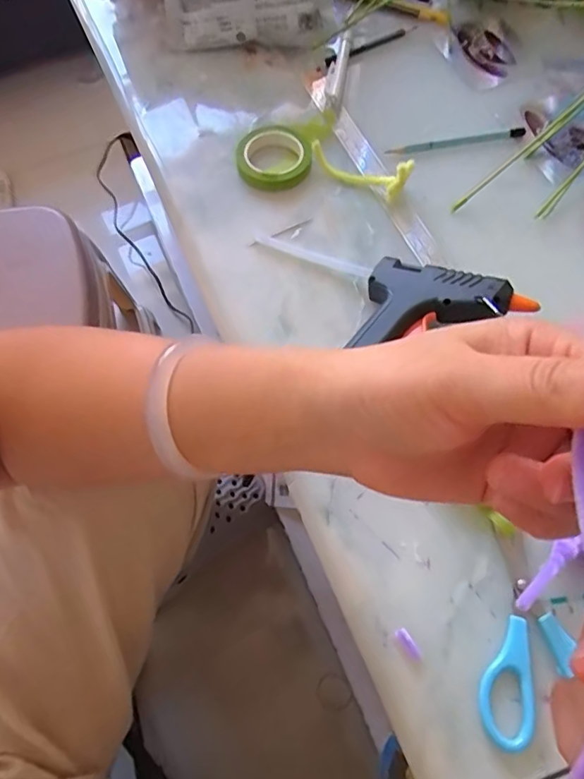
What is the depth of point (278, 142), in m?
0.44
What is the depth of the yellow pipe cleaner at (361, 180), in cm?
43.4
